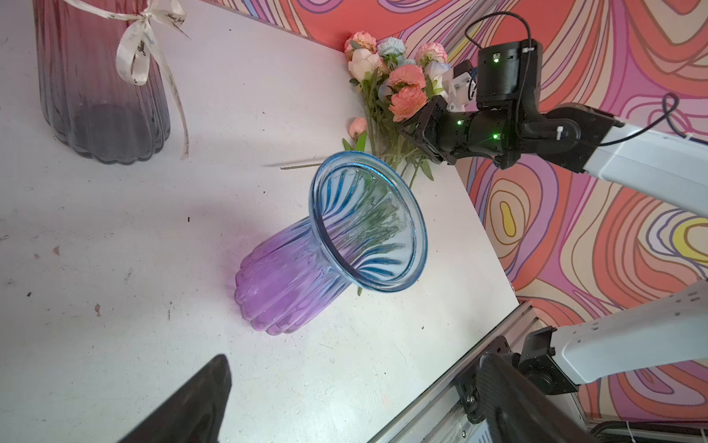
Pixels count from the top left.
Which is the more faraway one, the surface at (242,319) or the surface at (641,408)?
the surface at (641,408)
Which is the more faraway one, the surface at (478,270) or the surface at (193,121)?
the surface at (478,270)
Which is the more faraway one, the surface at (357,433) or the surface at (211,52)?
the surface at (211,52)
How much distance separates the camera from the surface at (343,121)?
56.2cm
